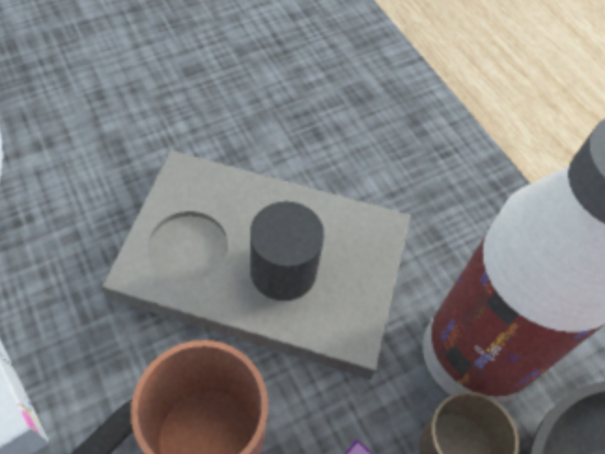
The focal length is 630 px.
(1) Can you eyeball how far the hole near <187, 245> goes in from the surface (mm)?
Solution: 4
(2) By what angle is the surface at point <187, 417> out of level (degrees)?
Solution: 0
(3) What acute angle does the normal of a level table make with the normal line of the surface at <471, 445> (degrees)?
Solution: 0
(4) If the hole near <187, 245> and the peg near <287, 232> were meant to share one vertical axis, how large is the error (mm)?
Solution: 46
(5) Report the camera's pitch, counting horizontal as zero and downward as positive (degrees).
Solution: 59
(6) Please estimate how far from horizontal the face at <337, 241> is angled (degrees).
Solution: 0
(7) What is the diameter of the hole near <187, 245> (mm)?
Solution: 37
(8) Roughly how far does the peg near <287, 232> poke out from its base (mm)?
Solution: 34
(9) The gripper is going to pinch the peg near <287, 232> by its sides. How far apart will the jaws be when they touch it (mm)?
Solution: 31
